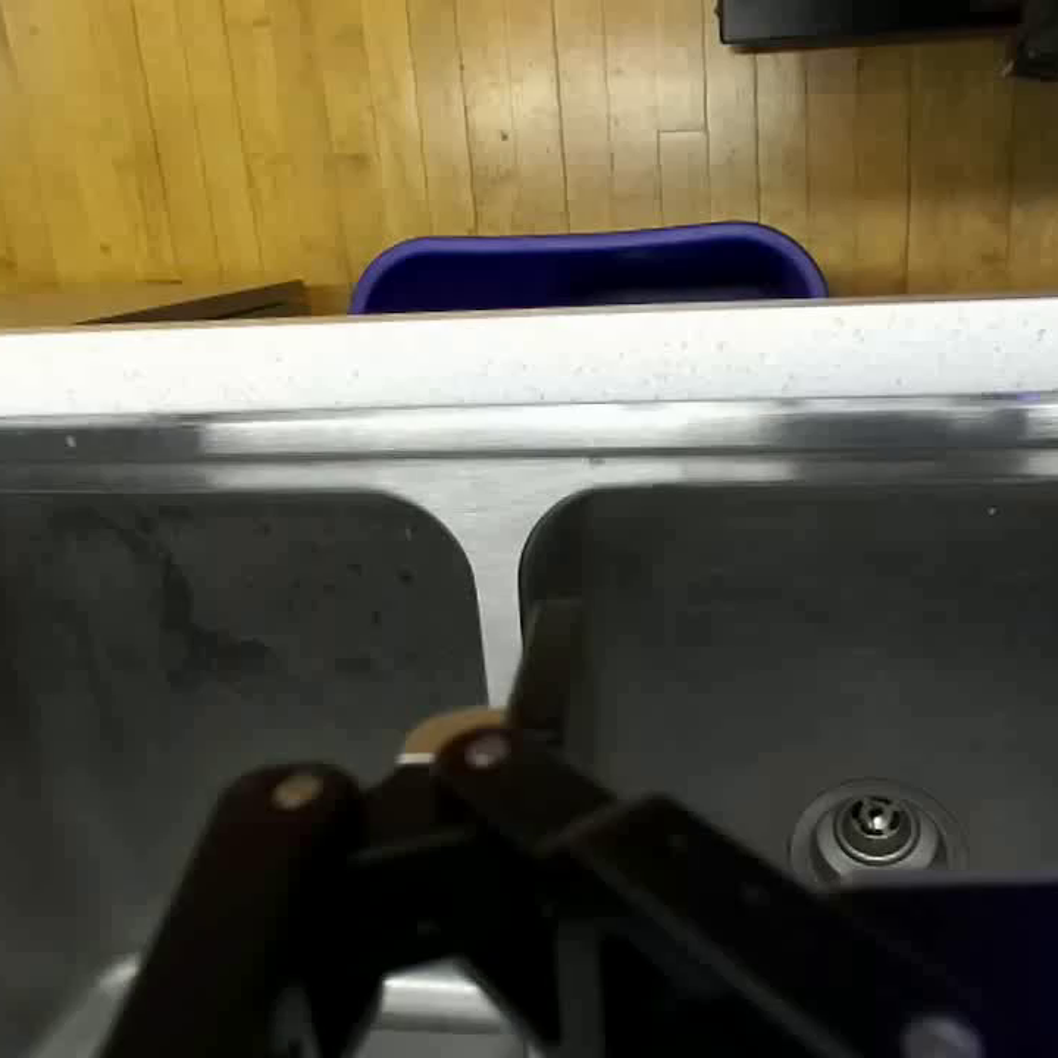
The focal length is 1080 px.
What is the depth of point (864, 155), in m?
1.29
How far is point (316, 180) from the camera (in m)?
1.39
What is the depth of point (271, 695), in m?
0.70
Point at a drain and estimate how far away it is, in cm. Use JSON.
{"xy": [870, 828], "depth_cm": 66.8}
